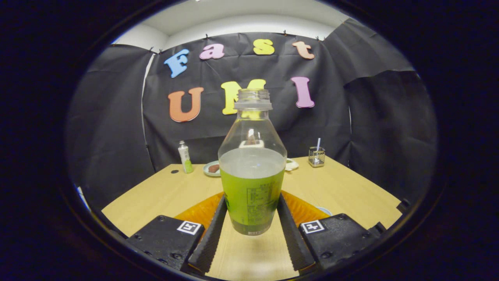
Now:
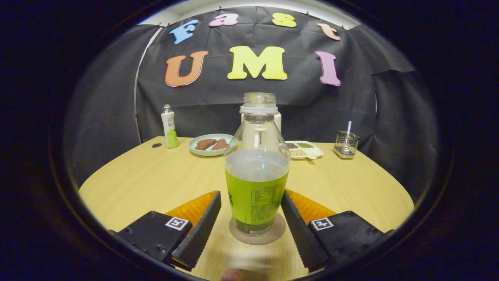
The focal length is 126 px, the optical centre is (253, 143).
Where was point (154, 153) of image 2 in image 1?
[174, 178]
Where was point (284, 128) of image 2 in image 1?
hidden
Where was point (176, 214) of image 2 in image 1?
on the gripper
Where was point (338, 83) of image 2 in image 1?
[312, 105]
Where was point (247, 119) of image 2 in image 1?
moved
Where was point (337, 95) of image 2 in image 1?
[312, 114]
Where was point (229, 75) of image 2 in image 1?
[224, 111]
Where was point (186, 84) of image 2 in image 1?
[190, 120]
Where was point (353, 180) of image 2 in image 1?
[321, 180]
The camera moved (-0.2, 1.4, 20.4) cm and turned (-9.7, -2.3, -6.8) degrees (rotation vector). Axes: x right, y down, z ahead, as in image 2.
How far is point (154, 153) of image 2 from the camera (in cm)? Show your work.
Match in image 1: (174, 178)
Lens distortion: too large to triangulate
Depth by eye ≈ 40.4 cm
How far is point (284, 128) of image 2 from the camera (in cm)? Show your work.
Match in image 1: hidden, so can't triangulate
Depth by eye ≈ 66.3 cm
